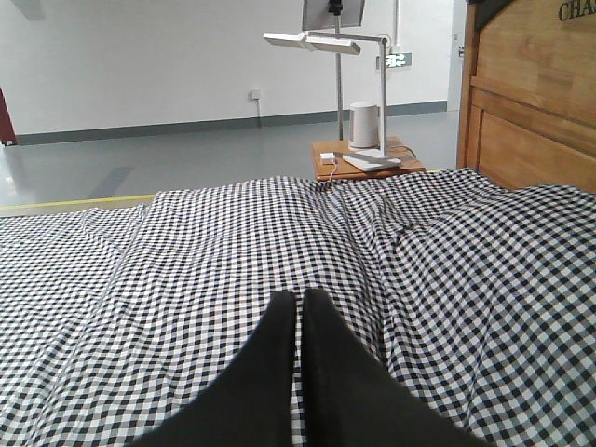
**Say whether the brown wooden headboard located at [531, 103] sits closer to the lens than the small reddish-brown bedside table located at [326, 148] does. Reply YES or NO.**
YES

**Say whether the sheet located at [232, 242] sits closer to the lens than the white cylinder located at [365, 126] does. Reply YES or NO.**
YES

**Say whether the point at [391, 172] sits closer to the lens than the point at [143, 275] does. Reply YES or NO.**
NO

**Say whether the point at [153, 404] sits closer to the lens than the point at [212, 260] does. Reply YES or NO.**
YES

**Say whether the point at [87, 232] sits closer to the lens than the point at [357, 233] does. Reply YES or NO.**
NO

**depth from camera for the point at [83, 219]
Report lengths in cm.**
143.9

